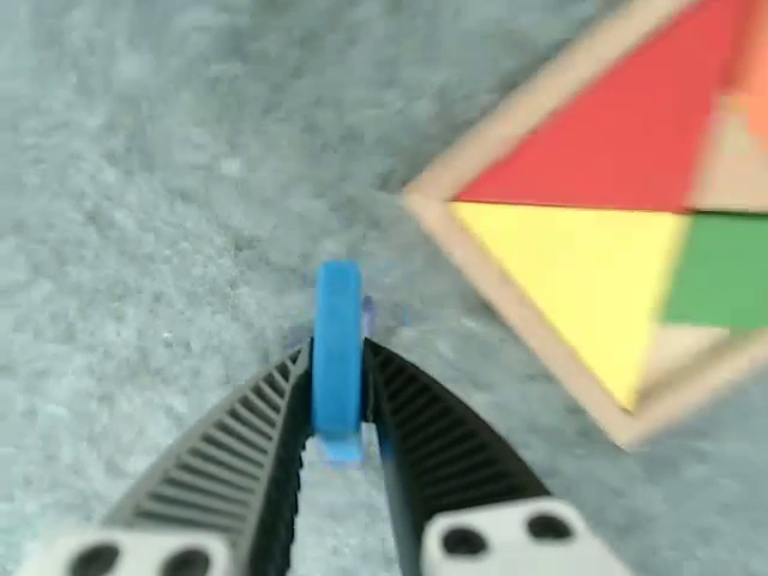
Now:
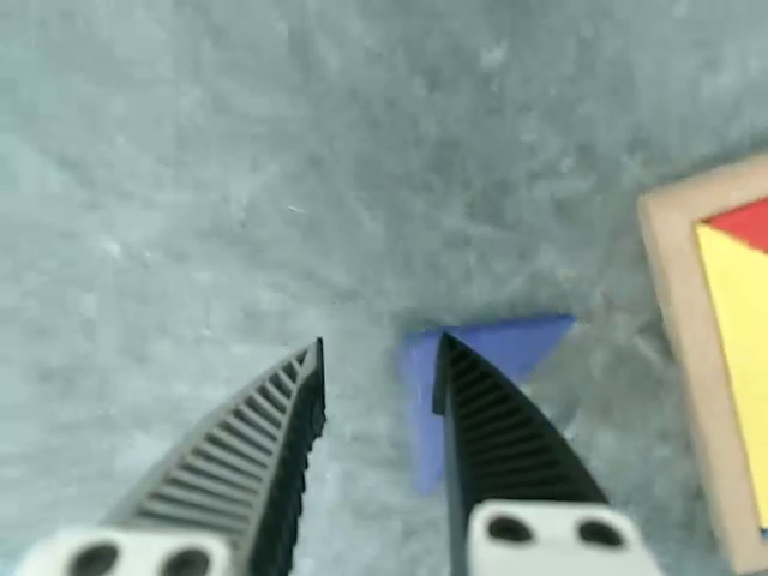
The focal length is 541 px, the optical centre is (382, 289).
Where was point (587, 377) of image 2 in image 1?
[447, 362]
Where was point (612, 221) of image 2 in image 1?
[403, 248]
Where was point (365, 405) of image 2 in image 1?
hidden
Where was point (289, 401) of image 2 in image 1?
on the gripper
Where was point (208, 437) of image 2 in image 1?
on the gripper
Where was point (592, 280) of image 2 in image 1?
[411, 294]
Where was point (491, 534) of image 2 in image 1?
on the gripper
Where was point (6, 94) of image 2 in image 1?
out of view
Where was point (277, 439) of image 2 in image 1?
on the gripper
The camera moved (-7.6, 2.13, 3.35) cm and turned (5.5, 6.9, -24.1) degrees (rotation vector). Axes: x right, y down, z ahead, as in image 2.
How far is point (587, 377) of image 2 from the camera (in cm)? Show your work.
Match in image 1: (447, 362)
Lens distortion: small
Without the rotation = (447, 362) rotated by (-5.5, -6.9, 24.1) degrees = (337, 421)
Parallax in x = 337 - 587 = -250 px
Pixels from centre = 337 - 382 = -45 px
Depth = (focal length × move right - pixels from centre × move ahead) / parallax = (541 × (-7.6) - (-45) × 3.35) / (-250) = (-4111.6 - (-150.75)) / (-250) = -3960.85 / (-250) = 15.8 cm
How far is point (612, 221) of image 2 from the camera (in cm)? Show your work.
Match in image 1: (403, 248)
Lens distortion: small
Without the rotation = (403, 248) rotated by (-5.5, -6.9, 24.1) degrees = (344, 297)
Parallax in x = 344 - 612 = -268 px
Pixels from centre = 344 - 382 = -38 px
Depth = (focal length × move right - pixels from centre × move ahead) / parallax = (541 × (-7.6) - (-38) × 3.35) / (-268) = (-4111.6 - (-127.3)) / (-268) = -3984.3 / (-268) = 14.9 cm
